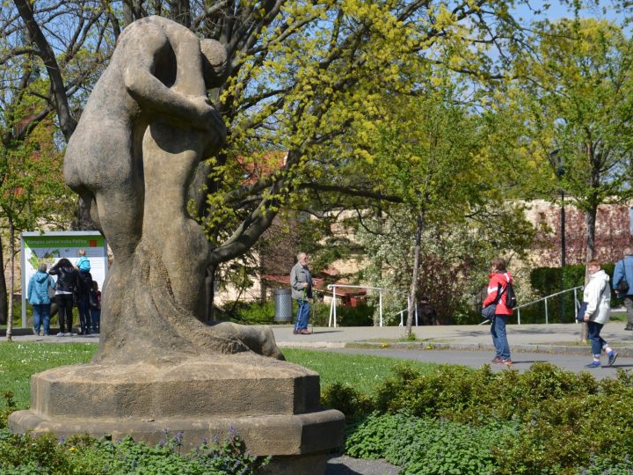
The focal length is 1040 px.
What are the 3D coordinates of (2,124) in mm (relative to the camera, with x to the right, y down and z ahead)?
(-8047, -2894, 26484)

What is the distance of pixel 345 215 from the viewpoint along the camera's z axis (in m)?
41.0

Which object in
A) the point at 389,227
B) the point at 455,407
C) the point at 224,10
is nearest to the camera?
the point at 455,407

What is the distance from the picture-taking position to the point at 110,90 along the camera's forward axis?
6.72 meters

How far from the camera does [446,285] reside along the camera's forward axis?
107 ft

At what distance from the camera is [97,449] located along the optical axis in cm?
570

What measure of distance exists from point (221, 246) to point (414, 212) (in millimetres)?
4391

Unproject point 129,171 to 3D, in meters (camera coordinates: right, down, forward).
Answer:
(-1.19, -0.42, 6.63)

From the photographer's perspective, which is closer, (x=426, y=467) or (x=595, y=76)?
(x=426, y=467)

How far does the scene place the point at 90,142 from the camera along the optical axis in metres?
6.64

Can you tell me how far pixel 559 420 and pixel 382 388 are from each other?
1692mm

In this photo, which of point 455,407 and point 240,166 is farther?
point 240,166

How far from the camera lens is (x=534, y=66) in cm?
2350

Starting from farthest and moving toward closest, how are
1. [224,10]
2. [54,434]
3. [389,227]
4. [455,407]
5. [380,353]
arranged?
[389,227]
[224,10]
[380,353]
[455,407]
[54,434]

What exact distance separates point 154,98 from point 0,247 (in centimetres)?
2412

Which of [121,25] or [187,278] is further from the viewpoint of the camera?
[121,25]

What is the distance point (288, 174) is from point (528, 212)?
2762cm

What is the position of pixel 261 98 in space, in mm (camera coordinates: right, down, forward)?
(-1263, -3202, 23956)

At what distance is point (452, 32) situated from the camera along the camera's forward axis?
2217cm

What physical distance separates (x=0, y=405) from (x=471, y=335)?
14764 mm

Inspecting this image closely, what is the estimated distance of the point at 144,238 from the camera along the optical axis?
6760 mm

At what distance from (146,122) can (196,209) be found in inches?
644

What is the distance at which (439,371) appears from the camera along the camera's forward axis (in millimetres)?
9699
